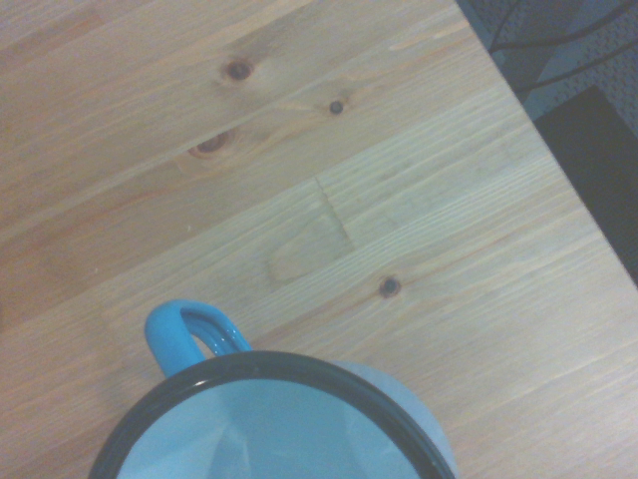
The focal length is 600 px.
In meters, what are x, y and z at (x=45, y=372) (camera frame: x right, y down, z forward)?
(-0.139, 0.065, 0.312)

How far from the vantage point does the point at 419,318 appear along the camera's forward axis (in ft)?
1.003

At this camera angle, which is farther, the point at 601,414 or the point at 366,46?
the point at 366,46

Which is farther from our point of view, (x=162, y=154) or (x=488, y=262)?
(x=162, y=154)

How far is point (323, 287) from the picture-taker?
31.3cm

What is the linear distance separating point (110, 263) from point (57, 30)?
14.6 centimetres

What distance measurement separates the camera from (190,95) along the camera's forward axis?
13.42 inches

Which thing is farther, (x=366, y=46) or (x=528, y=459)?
(x=366, y=46)

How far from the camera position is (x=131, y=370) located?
0.310 m

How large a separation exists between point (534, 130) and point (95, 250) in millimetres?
243

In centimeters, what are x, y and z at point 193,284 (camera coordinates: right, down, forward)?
(-6.4, 2.0, 31.7)

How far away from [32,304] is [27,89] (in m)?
0.125

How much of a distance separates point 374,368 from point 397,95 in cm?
14.8

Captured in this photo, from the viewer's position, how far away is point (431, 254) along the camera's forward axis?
1.024ft

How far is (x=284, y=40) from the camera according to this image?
1.129 ft

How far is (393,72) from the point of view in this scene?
1.101ft

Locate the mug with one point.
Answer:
(299, 418)

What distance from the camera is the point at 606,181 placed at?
23.20 inches
